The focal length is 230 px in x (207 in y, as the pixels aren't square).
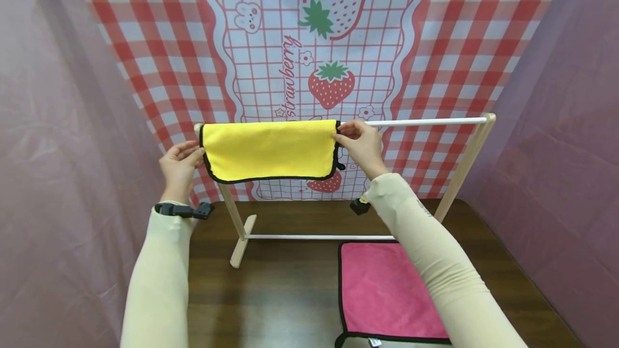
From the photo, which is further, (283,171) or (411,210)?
(283,171)

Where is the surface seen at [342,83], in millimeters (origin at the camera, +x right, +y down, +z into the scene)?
(104, -269, 632)

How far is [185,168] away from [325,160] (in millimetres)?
280

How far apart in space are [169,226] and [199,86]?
1.458 feet

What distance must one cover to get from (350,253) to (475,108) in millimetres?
588

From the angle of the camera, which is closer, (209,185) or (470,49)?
(470,49)

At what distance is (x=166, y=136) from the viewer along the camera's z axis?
0.691m

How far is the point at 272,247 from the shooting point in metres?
0.746

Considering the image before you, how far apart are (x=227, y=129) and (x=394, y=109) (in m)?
0.473

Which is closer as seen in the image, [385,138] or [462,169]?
[462,169]

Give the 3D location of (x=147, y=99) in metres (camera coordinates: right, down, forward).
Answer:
(-0.407, -0.214, 0.609)

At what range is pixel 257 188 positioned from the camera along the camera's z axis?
89.8 centimetres

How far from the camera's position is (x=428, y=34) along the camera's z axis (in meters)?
0.549

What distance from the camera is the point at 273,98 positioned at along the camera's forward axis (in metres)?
0.641

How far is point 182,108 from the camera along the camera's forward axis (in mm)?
674

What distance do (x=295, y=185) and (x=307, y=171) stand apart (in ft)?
1.167

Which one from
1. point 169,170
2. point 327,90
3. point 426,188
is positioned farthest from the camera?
point 426,188

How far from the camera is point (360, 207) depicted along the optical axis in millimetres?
431

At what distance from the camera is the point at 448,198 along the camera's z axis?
23.96 inches

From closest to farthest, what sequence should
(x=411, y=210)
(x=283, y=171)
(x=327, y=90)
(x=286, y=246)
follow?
(x=411, y=210) → (x=283, y=171) → (x=327, y=90) → (x=286, y=246)

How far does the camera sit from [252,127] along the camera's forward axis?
489 mm

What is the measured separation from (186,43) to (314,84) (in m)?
0.323

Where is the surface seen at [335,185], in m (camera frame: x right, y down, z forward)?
(0.118, 0.048, 0.873)
